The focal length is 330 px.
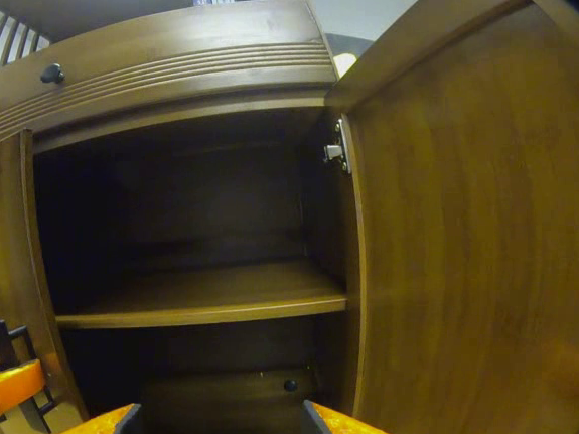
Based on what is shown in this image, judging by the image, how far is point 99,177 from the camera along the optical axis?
55.4 centimetres

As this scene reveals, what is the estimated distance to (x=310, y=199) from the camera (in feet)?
1.68

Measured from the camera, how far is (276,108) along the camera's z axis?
0.947 feet

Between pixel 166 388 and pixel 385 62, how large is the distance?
68.0cm

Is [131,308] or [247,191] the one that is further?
[247,191]

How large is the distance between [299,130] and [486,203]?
0.34m

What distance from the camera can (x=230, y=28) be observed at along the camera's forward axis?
27.5 centimetres

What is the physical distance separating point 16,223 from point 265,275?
0.31 metres

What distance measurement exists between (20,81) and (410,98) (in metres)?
0.38

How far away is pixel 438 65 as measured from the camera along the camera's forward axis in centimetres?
13.3

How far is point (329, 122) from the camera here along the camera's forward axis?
0.982ft

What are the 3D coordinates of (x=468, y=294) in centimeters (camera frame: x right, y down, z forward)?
(9.0, 3.7, 13.8)

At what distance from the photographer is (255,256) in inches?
24.06

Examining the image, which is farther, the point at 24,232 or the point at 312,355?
the point at 312,355

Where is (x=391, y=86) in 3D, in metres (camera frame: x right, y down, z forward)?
(0.067, -0.094, 0.183)

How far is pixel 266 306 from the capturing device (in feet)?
0.93

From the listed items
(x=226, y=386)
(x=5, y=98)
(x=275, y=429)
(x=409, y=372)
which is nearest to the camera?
(x=409, y=372)

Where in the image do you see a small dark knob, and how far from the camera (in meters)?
(49, 74), 0.238 meters
